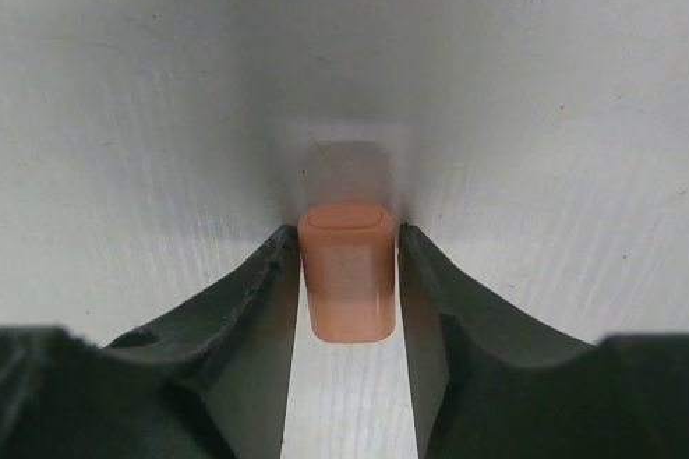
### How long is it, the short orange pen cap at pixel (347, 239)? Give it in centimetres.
4 cm or so.

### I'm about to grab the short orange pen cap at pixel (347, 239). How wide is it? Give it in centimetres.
Maybe 2 cm.

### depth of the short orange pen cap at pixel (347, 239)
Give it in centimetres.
I'd say 13 cm.

